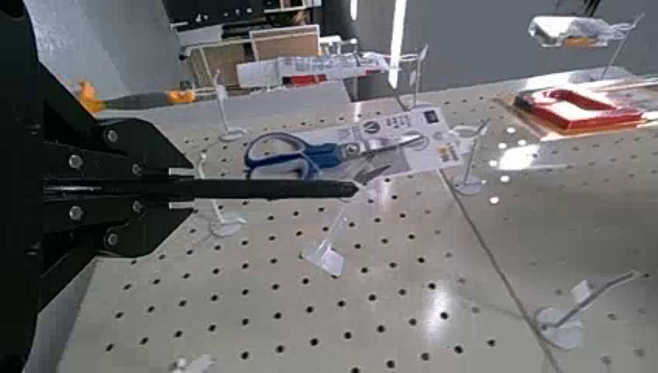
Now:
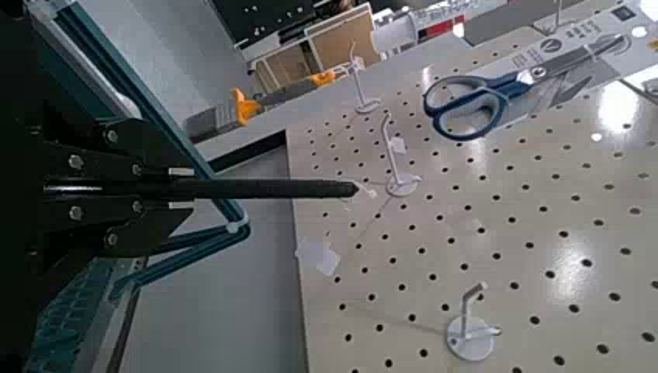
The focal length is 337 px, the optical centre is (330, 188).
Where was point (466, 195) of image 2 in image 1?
[278, 247]
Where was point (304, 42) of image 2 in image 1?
[248, 44]
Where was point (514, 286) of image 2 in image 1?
[281, 348]
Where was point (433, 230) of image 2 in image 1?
[235, 278]
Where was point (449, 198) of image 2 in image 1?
[262, 247]
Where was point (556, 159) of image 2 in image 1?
[364, 229]
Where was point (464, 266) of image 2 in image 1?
[246, 321]
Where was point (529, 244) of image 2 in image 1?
[310, 308]
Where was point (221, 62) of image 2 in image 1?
[149, 38]
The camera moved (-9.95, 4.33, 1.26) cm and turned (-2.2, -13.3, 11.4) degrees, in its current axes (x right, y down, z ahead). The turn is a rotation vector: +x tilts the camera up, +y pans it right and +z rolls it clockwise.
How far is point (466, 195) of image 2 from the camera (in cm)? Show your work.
Match in image 1: (278, 247)
Lens distortion: small
With the camera's turn undone = (278, 247) rotated by (2.2, 13.3, -11.4) degrees = (368, 235)
Shift in x = 368 - 466 = -98 px
Pixels from centre = 368 - 330 = 38 px
Depth = (focal length × move right - pixels from centre × move ahead) / shift = (337 × (-9.95) - 38 × 1.26) / (-98) = (-3353.15 - 47.88) / (-98) = -3401.03 / (-98) = 34.7 cm
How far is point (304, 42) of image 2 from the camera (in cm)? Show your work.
Match in image 1: (248, 44)
Lens distortion: small
With the camera's turn undone = (248, 44) rotated by (2.2, 13.3, -11.4) degrees = (299, 45)
Shift in x = 299 - 304 = -5 px, too small to triangulate
Estimated depth ≈ 509.6 cm
